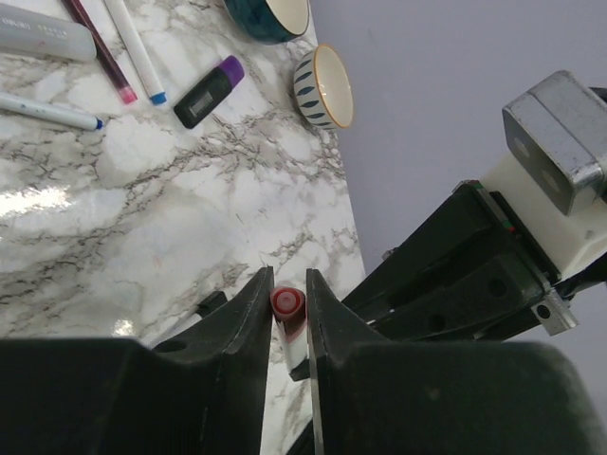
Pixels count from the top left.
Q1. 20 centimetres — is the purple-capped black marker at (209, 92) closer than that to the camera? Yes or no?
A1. no

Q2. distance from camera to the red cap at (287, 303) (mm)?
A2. 132

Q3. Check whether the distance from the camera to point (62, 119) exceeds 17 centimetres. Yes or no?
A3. yes

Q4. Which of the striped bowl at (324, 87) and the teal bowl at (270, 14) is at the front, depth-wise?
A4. teal bowl

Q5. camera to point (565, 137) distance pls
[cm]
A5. 12.4

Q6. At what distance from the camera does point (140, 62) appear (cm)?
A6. 28.8

